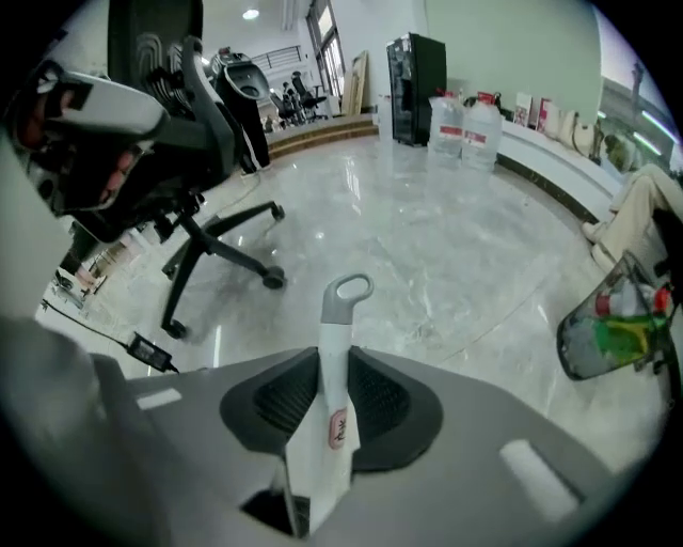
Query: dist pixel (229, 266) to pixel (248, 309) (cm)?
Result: ~25.2 centimeters
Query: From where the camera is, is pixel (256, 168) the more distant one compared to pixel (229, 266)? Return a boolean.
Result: true
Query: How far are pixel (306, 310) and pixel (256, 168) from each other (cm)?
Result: Roughly 183.4 centimeters.
